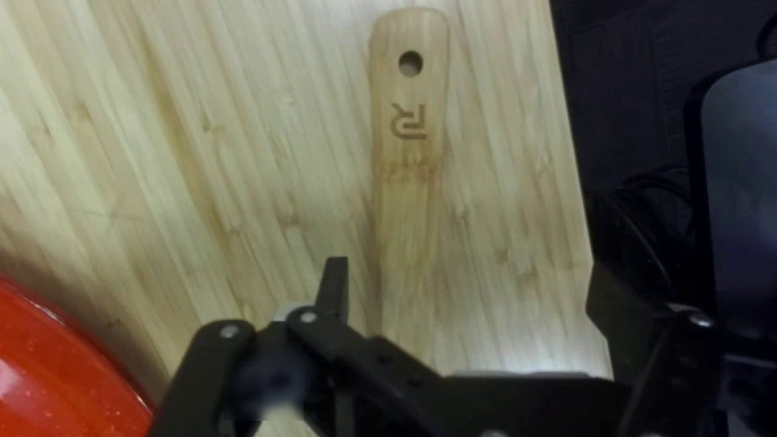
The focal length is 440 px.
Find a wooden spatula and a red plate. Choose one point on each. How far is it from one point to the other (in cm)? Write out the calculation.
Wooden spatula: at (408, 200), depth: about 15.3 cm
Red plate: at (61, 377), depth: about 16.6 cm
Offset across the image: about 14.4 cm
Depth offset = 16.6 - 15.3 = 1.3 cm
Distance = sqrt(offset across the image^2 + depth offset^2) = sqrt(14.4^2 + 1.3^2) = 14.5 cm
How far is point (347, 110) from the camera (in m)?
0.15
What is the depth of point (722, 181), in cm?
25.6
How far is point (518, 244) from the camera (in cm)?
16.5
